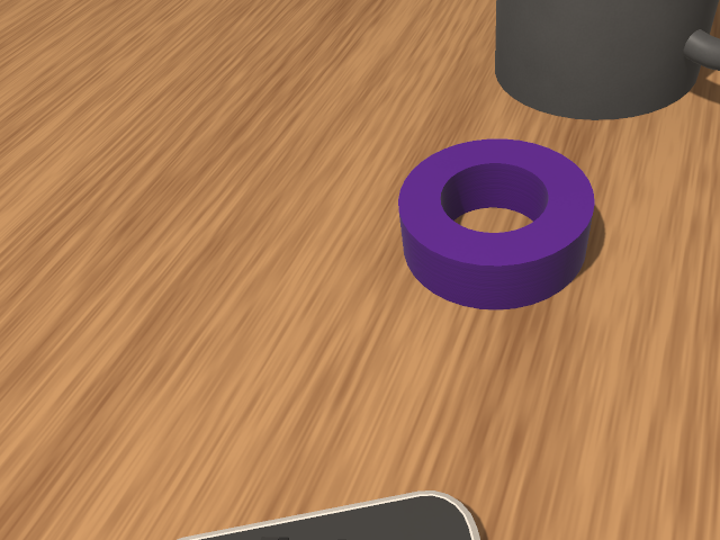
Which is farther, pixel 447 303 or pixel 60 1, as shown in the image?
pixel 60 1

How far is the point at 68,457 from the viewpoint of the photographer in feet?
0.571

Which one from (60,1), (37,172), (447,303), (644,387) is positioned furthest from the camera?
(60,1)

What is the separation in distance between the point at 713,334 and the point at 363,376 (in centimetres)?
9.5

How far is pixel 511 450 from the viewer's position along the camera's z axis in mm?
159

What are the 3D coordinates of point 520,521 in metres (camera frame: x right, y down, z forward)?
(0.037, 0.057, 0.147)

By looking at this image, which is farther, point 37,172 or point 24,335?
point 37,172

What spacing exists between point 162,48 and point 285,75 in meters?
0.081

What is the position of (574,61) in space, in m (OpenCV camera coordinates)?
(0.077, -0.075, 0.231)

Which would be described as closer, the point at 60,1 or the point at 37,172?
the point at 37,172

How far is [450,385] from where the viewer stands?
0.570 ft

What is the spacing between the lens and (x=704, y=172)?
217 millimetres

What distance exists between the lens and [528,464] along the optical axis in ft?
0.511

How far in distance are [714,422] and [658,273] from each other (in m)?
0.049

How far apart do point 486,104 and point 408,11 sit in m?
0.094

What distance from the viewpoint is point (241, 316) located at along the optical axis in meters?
0.200

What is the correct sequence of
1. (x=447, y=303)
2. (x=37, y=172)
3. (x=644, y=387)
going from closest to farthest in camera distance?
(x=644, y=387) → (x=447, y=303) → (x=37, y=172)

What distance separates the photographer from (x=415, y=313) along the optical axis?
0.630 feet

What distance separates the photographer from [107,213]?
245 millimetres

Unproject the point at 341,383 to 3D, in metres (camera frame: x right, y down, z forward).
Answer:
(-0.005, 0.031, 0.179)

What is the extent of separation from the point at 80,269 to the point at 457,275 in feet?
0.436

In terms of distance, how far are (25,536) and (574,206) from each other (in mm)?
171

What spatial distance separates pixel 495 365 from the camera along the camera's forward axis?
0.578 feet
